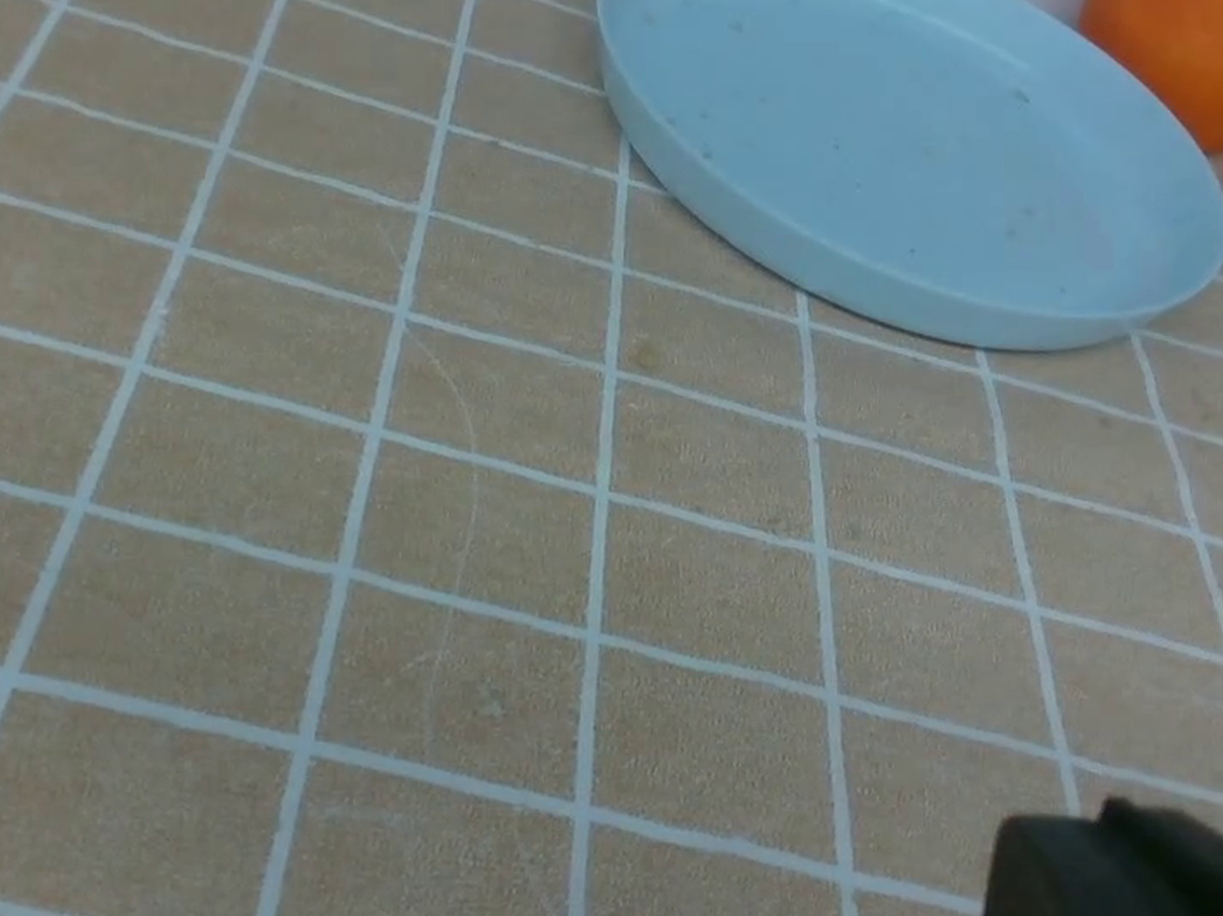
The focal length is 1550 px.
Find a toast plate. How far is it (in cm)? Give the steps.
Pixel: (874, 116)
Endpoints: (597, 3), (1214, 278)
Apparent span = √((1214 - 597)² + (278 - 3)²) = 676 px
Real span ≈ 18.2 cm
Depth = focal length · real span / apparent span = 1550 · 18.2 / 676 = 41.7 cm
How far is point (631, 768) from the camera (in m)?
0.272
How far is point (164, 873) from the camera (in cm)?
23.4
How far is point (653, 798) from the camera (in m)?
0.269
